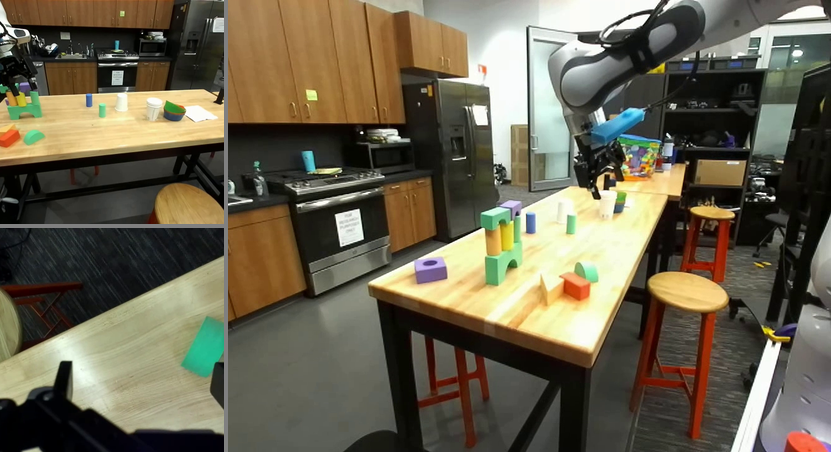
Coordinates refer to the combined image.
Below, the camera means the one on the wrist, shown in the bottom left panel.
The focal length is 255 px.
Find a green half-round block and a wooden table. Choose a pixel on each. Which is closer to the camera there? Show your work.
Green half-round block: pixel (207, 346), depth ≈ 32.3 cm
Wooden table: pixel (117, 332), depth ≈ 40.4 cm
Comparison: 32.3 < 40.4
Answer: green half-round block
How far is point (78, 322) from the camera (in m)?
1.533
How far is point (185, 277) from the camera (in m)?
0.353
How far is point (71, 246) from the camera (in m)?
1.441
